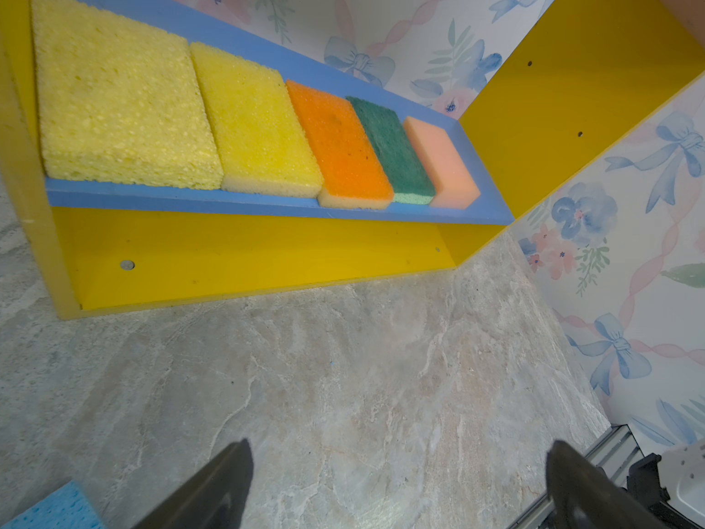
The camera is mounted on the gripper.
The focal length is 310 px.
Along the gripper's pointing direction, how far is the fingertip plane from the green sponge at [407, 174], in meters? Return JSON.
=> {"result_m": 0.263}
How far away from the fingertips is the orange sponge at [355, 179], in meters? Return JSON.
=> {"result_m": 0.215}
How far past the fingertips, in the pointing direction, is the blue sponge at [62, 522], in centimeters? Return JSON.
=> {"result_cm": 4.6}
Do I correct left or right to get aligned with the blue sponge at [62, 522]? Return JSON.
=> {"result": "left"}
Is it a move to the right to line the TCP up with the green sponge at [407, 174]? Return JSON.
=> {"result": true}
